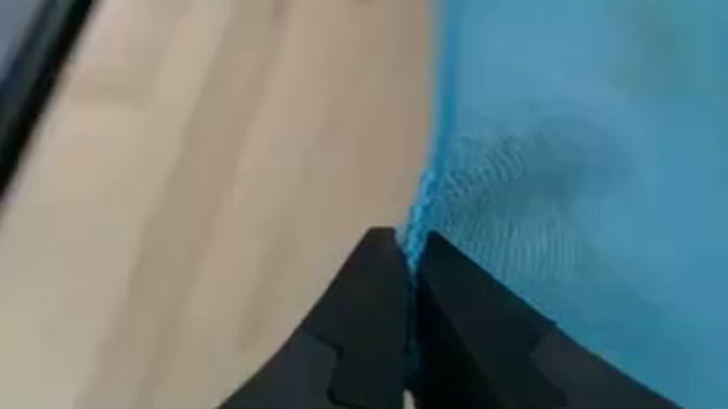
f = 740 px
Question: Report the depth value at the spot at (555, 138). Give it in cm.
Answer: Roughly 21 cm

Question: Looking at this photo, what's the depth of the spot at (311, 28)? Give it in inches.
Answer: Roughly 11 in

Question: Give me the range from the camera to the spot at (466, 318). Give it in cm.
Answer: Roughly 8 cm

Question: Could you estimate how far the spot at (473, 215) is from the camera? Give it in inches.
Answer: Roughly 8 in

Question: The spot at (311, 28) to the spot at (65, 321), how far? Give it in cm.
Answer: Roughly 14 cm

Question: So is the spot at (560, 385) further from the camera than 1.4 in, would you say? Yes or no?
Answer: Yes

